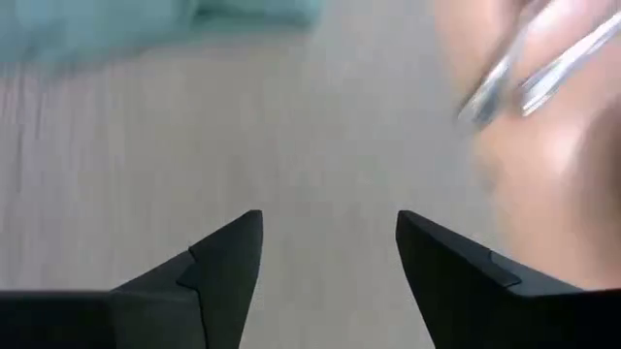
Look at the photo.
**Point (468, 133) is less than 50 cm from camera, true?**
Yes.

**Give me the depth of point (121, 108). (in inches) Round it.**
9 in.

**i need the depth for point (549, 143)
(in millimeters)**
248 mm.

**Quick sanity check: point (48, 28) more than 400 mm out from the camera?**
No.

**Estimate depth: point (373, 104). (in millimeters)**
249 mm.

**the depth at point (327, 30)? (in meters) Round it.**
0.27 m.

